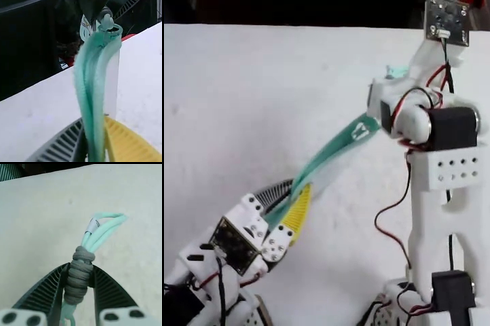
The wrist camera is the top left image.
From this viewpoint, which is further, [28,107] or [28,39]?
[28,39]

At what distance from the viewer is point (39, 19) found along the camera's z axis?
2.277 feet

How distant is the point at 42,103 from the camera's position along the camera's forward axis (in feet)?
1.564

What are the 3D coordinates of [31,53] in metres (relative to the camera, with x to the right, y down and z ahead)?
(-0.162, -0.090, 0.732)

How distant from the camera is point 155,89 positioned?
0.418 meters

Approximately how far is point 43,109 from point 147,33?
0.400 meters

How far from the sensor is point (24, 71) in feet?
2.460

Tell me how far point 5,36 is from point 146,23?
1769mm

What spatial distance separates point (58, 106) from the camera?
0.454 metres

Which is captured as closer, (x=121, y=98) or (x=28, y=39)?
(x=121, y=98)

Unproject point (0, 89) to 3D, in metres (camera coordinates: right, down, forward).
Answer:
(-0.254, 0.026, 0.720)

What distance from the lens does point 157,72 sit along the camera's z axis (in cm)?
46.6

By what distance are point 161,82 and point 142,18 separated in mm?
1859

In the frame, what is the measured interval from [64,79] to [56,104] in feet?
0.298

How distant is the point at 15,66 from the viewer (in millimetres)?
715

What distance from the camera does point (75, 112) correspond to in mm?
424

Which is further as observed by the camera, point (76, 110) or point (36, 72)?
point (36, 72)

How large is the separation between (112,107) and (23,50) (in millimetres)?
422

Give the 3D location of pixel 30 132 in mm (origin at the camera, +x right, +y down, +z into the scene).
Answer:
(-93, 95, 411)

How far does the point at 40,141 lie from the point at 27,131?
42 mm

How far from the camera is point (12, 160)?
36.7cm
